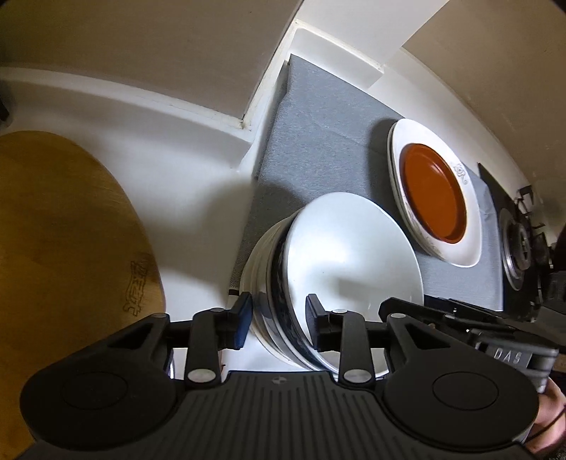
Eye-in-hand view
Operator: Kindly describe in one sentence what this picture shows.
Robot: A black gripper is positioned around a tilted stack of dishware on a grey mat, with a white plate holding a reddish-brown round item nearby and a round wooden item to the left.
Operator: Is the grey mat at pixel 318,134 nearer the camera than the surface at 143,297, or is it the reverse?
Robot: The surface at 143,297 is in front.
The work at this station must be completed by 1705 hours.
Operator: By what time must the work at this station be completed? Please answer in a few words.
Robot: By 1705 hours
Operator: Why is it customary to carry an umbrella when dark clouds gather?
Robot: Dark clouds often bring rain, and an umbrella helps one to stay dry.
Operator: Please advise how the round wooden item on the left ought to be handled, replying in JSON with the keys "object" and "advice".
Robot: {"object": "round wooden item", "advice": "Grip it firmly by the edge and keep it level when lifting."}
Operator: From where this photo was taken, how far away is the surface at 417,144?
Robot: 0.333 m.
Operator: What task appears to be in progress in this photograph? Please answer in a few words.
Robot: Handling or stacking dishware
